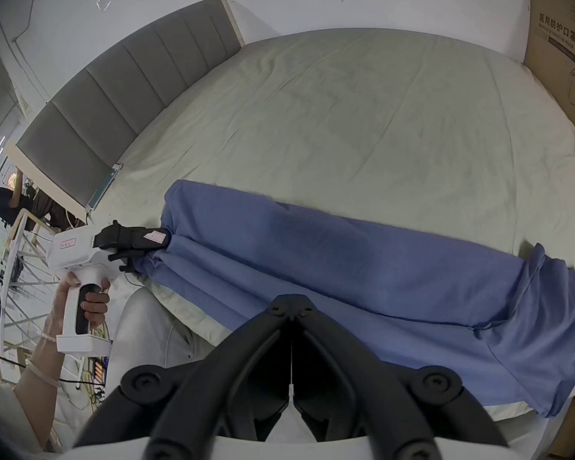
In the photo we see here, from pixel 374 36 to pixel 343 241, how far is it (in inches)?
32.30

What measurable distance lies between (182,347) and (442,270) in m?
0.344

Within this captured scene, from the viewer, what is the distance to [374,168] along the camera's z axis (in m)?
0.251

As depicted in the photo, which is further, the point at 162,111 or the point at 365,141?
the point at 162,111

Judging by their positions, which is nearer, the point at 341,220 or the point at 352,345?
the point at 352,345

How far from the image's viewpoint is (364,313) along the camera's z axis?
0.570 ft

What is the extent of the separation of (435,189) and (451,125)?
6.02 inches

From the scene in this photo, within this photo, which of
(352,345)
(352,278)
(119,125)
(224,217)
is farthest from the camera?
(119,125)

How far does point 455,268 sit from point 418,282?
0.045 meters

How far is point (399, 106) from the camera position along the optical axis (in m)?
0.293

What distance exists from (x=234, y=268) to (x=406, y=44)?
2.654 ft

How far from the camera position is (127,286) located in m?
0.289

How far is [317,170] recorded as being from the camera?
274 mm

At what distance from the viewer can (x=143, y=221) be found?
33.0 centimetres

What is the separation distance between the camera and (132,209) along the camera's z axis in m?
0.362

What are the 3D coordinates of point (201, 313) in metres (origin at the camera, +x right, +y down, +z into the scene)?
(-0.103, 0.102, 0.228)

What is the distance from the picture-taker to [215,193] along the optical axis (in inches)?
11.66

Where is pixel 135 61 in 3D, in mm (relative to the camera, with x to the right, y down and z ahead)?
(-552, -582, 448)

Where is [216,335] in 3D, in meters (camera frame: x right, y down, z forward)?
(-0.079, 0.120, 0.212)

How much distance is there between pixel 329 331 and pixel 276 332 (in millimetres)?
21

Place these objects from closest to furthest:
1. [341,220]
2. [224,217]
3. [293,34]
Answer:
1. [341,220]
2. [224,217]
3. [293,34]

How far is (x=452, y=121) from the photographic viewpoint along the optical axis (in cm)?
24.9

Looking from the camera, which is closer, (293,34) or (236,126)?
(236,126)
